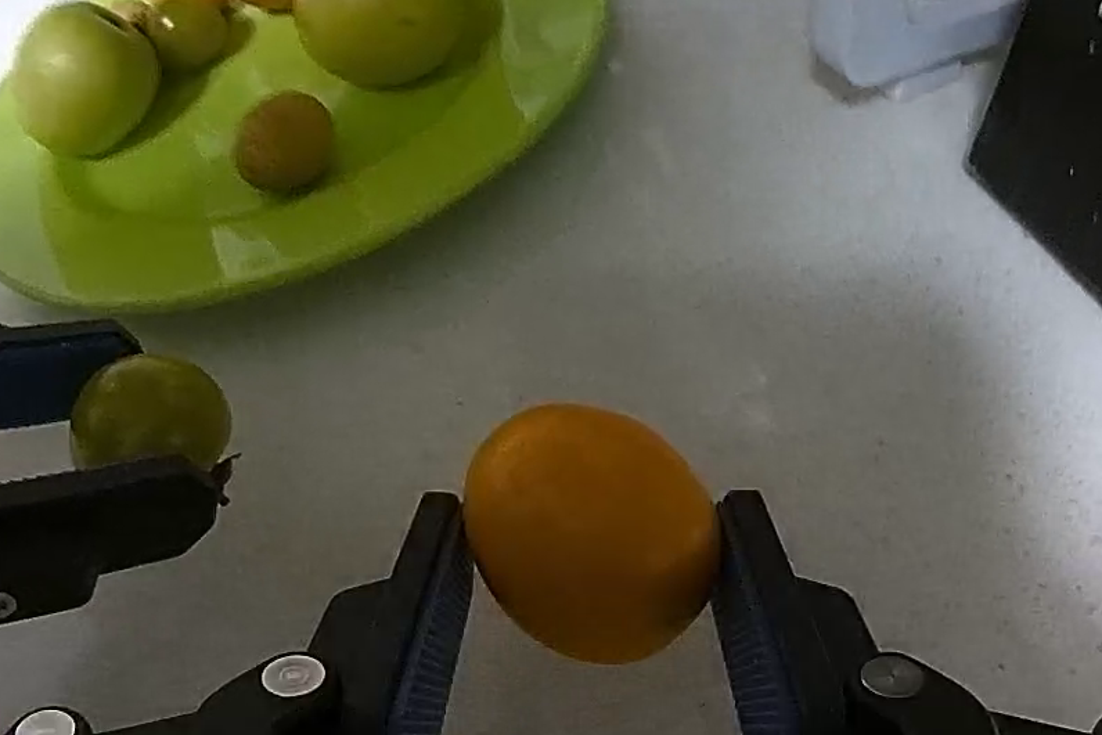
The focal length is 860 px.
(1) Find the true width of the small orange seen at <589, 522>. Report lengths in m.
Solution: Approx. 0.037 meters.
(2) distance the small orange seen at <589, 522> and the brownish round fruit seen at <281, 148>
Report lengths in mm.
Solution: Approx. 145 millimeters.
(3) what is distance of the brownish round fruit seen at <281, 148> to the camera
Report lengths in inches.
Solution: Approx. 8.1 inches.
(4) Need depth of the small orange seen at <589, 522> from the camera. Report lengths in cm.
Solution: Approx. 10.2 centimeters.
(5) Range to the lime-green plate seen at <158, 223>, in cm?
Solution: Approx. 21.2 centimeters.
